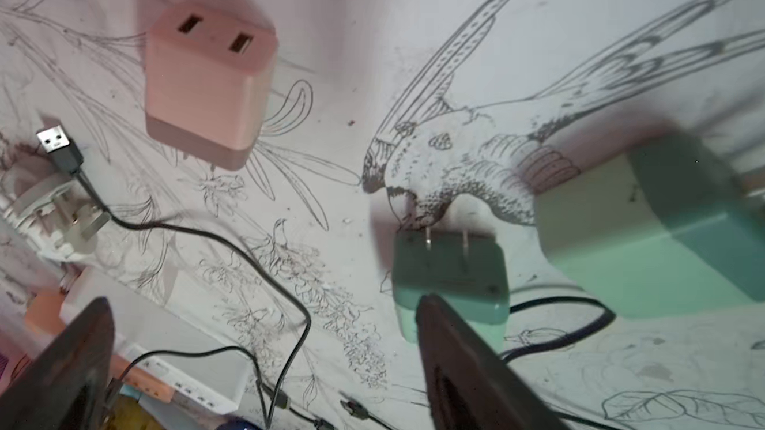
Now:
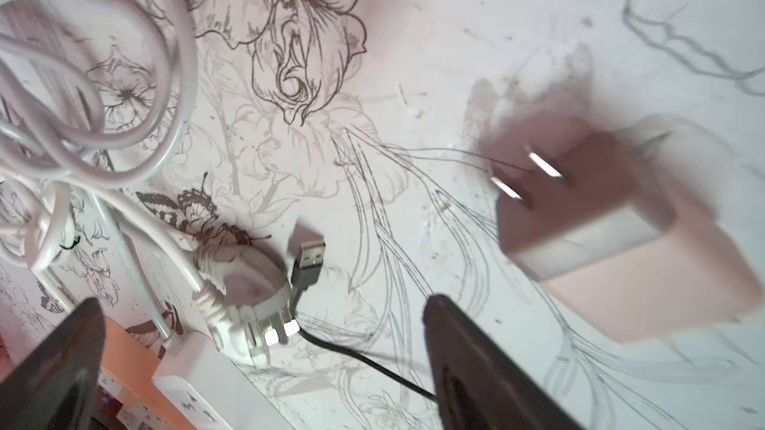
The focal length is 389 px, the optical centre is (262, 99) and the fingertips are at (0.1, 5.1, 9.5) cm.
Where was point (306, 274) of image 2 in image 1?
[60, 156]
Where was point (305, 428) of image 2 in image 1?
[201, 323]
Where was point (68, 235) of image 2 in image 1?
out of view
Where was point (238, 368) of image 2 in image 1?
[129, 287]
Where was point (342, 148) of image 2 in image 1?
[1, 27]
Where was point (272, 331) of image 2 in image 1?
[71, 221]
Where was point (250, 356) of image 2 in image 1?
[57, 249]
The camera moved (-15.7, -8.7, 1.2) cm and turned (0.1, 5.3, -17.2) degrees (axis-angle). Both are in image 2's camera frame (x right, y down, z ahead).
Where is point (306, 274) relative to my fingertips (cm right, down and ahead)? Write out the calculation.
Match in image 1: (60, 156)
Lens distortion: small
With the camera's turn undone = (60, 156) rotated by (-0.1, -5.3, 17.2) degrees = (4, 89)
Shift in x = 4 - 306 = -302 px
Pixels from centre = 4 - 262 = -258 px
Depth = (focal length * move right - pixels from centre * move ahead) / shift = (389 * (-15.7) - (-258) * 1.2) / (-302) = (-6107.3 - (-309.6)) / (-302) = -5797.7 / (-302) = 19.2 cm
Right of the camera: about 2.2 cm
Down from the camera: about 8.1 cm
From the fingertips = (right, down, depth) - fingertips = (2.2, 8.1, 19.2) - (0.1, 5.1, 9.5) = (2.1, 3.0, 9.7) cm
Would closing now pinch that exact spot? no
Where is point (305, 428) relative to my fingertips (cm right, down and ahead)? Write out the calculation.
Match in image 1: (201, 323)
Lens distortion: small
With the camera's turn undone = (201, 323) rotated by (-0.1, -5.3, 17.2) degrees = (98, 296)
Shift in x = 98 - 305 = -207 px
Pixels from centre = 98 - 262 = -164 px
Depth = (focal length * move right - pixels from centre * move ahead) / shift = (389 * (-15.7) - (-164) * 1.2) / (-207) = (-6107.3 - (-196.8)) / (-207) = -5910.5 / (-207) = 28.6 cm
Right of the camera: about 3.1 cm
Down from the camera: about 22.6 cm
From the fingertips = (right, down, depth) - fingertips = (3.1, 22.6, 28.6) - (0.1, 5.1, 9.5) = (3.0, 17.5, 19.1) cm
Would closing now pinch that exact spot? no
